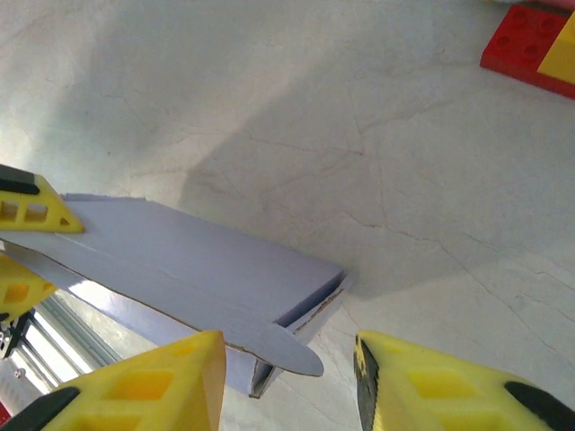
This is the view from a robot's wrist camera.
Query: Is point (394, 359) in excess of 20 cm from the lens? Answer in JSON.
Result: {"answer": false}
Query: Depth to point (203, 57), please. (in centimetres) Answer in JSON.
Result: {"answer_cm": 32.7}
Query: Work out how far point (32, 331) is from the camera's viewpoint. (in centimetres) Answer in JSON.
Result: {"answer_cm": 41.5}
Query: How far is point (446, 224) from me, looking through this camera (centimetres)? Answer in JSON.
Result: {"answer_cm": 23.8}
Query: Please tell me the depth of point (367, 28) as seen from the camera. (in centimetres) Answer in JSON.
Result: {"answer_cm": 26.5}
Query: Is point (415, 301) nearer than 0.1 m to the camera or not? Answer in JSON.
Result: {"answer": false}
